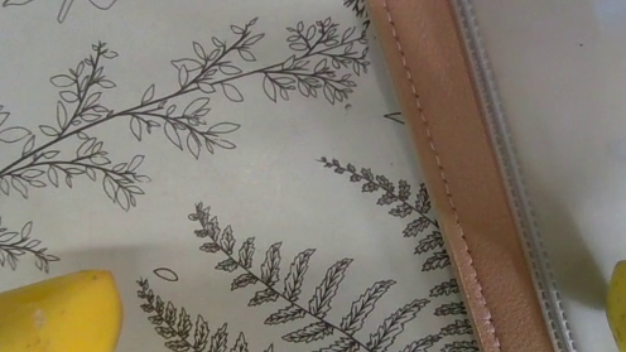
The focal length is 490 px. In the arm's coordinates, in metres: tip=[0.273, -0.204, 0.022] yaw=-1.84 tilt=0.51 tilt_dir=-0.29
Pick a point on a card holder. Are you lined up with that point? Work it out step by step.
Card holder: pixel (569, 56)
Spot straight below the gripper: (362, 278)
Gap right in the image ≈ 0.043 m
Gap up in the image ≈ 0.045 m
Image right, in the arm's axes = (cos(yaw), sin(yaw)) = (cos(-1.84), sin(-1.84)) = (-0.266, -0.964)
Image up, in the arm's axes = (-sin(yaw), cos(yaw)) = (0.964, -0.266)
Move = gap right × image right + gap up × image up = 0.043 × (-0.266, -0.964) + 0.045 × (0.964, -0.266) = (0.032, -0.053) m
Target = tip + move = (0.273, -0.204) + (0.032, -0.053) = (0.305, -0.257) m
Distance to move = √(0.032² + (-0.053)²) = 0.062 m
Lined up (within 0.02 m)? 0.062 ≥ 0.02, so no
